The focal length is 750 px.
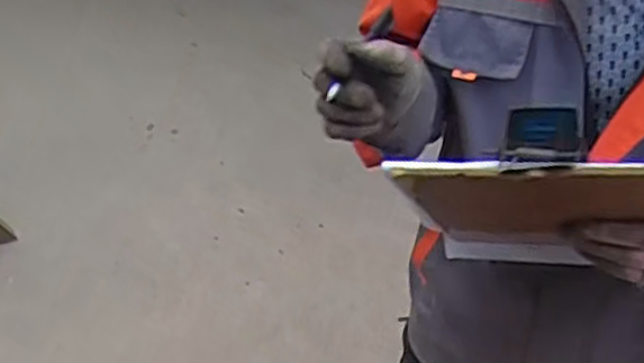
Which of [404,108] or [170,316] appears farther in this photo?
[170,316]

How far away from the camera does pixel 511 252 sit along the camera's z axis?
0.761m

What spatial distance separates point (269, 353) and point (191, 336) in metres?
0.225

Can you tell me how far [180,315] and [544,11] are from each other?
1.675m

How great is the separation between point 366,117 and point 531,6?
7.92 inches

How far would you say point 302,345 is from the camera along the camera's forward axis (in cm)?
204.1

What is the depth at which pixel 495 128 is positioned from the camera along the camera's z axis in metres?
0.831

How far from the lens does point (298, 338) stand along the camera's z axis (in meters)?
2.074

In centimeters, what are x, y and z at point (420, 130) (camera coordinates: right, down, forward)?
(10.1, -5.2, 76.4)

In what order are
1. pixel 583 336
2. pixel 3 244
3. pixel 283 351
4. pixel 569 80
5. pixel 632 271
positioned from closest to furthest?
pixel 632 271
pixel 569 80
pixel 583 336
pixel 283 351
pixel 3 244

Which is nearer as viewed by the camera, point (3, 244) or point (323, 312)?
point (323, 312)

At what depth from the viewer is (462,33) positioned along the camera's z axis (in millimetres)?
741

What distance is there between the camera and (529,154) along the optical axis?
19.40 inches

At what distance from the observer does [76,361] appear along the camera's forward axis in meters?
1.970

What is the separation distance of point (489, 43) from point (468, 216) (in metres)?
0.187

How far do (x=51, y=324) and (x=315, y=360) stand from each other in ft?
2.358

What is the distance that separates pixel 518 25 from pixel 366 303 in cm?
150.2

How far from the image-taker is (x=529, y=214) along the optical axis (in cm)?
61.8

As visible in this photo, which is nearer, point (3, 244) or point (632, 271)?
point (632, 271)

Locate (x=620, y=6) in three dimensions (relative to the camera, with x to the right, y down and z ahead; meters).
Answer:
(0.267, -0.157, 0.665)

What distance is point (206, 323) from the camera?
83.41 inches

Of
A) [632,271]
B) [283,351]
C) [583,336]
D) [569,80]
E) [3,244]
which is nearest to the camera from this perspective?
[632,271]

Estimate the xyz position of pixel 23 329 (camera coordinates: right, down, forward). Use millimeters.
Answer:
(-788, 392, 2021)
